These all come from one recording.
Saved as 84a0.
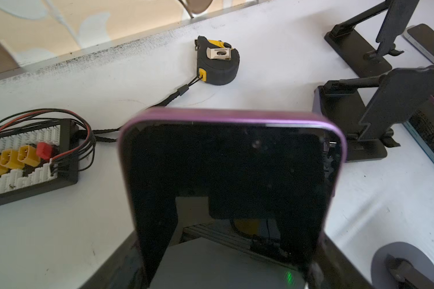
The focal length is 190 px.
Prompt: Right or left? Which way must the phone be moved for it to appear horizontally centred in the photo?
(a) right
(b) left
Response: b

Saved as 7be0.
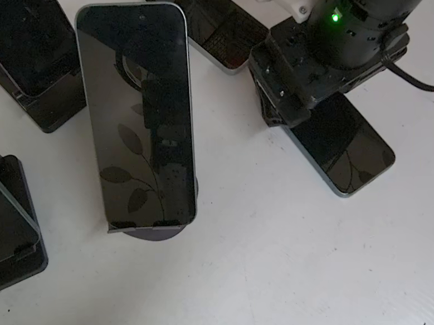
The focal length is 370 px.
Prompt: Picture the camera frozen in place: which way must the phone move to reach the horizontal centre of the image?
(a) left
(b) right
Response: b

